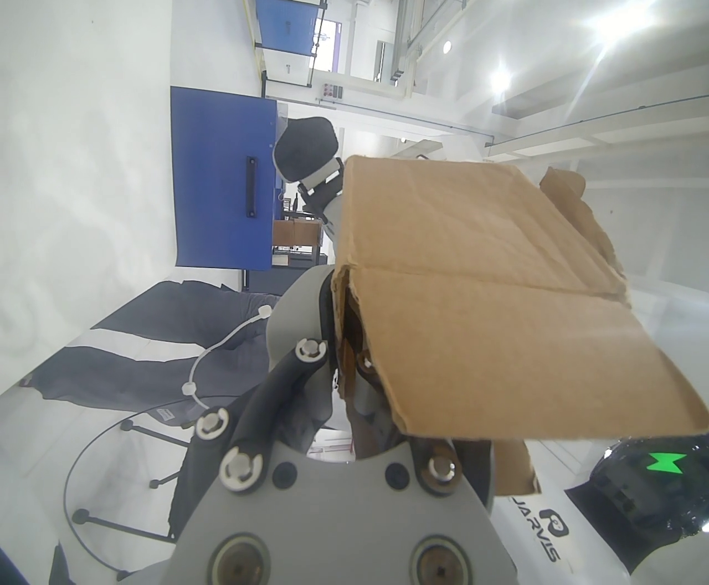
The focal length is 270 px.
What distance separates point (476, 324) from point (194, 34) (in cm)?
325.2

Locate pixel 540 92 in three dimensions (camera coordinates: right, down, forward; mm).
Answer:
(3916, -3986, 4948)

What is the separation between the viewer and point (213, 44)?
2550 millimetres

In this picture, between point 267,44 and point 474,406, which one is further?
point 267,44

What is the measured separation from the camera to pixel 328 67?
5730 millimetres

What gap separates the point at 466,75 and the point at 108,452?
7.96 meters

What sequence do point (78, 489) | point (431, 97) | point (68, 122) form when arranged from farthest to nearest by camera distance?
point (431, 97), point (78, 489), point (68, 122)

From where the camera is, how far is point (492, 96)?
5.43 meters

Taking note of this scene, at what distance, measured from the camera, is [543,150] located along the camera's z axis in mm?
5508

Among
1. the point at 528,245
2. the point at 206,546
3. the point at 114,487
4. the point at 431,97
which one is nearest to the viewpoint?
the point at 206,546

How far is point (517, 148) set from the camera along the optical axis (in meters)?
5.76

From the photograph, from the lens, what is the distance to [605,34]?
3.33 metres

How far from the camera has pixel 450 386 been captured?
0.226 feet

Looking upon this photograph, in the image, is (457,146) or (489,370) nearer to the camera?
(489,370)

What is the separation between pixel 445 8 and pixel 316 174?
6977mm

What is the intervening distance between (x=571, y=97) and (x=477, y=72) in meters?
1.90

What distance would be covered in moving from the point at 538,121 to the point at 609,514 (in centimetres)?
760.1

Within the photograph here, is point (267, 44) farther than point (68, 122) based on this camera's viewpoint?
Yes

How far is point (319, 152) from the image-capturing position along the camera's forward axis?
0.22 metres

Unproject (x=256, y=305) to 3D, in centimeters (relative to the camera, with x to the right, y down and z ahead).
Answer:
(-30.4, 4.5, 91.3)

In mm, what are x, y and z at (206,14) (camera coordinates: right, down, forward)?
(-1298, -2609, 2262)

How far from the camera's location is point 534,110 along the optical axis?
5.53 m

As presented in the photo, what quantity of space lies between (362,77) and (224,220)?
7078 millimetres
